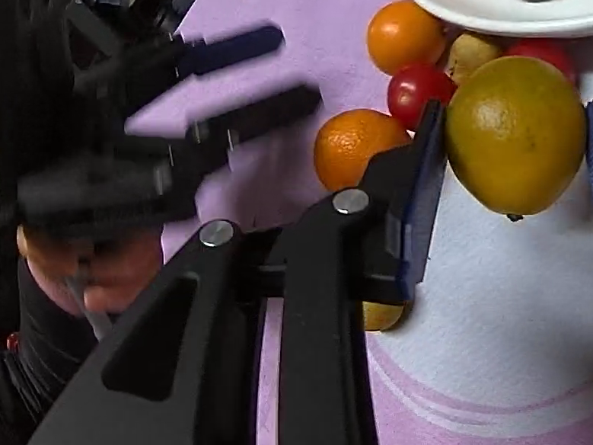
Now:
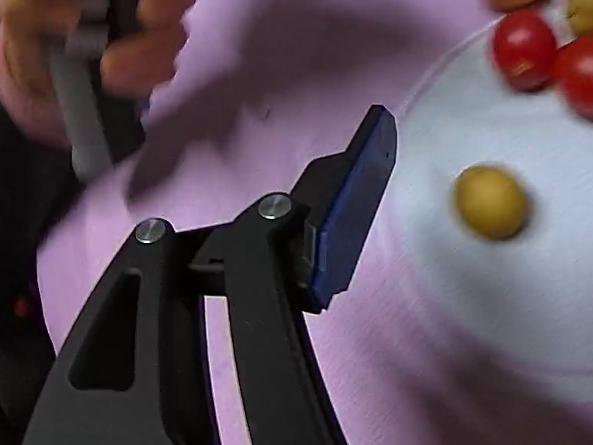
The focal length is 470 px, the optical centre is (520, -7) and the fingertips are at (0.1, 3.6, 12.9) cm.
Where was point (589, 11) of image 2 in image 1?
[467, 65]
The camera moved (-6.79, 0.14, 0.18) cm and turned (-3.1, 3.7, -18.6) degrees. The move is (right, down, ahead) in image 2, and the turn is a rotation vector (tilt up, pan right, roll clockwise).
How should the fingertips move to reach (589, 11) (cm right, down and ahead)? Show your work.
Match in image 1: (467, 65)
Lens distortion: small
Without the rotation = (467, 65) rotated by (3.1, -3.7, 18.6) degrees = (421, 15)
Disparity in x = 421 − 589 = -168 px
Pixels from centre = 421 − 520 = -99 px
Depth = (focal length × move right − pixels from centre × move ahead) ÷ disparity = (470 × (-6.79) − (-99) × 0.18) ÷ (-168) = (-3191.3 − (-17.82)) ÷ (-168) = -3173.48 ÷ (-168) = 18.9 cm
Right of the camera = (x − centre x) × depth ÷ focal length = (589 − 520) × 18.9 ÷ 470 = 2.8 cm
Down from the camera = (y − centre y) × depth ÷ focal length = (11 − (-7)) × 18.9 ÷ 470 = 0.7 cm
From the fingertips = (right, down, depth) − fingertips = (2.8, 0.7, 18.9) − (0.1, 3.6, 12.9) = (2.7, -2.9, 6.0) cm
Between the fingers? no
